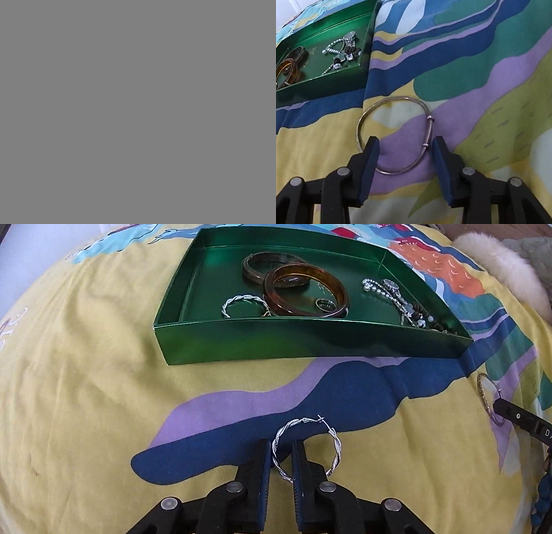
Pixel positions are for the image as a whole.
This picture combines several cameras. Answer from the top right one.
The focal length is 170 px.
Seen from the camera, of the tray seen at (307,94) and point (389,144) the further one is the tray seen at (307,94).
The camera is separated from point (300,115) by 18 centimetres.
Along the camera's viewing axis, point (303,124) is 17 centimetres out.
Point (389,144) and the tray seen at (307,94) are 14 centimetres apart.
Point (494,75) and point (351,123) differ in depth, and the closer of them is point (494,75).
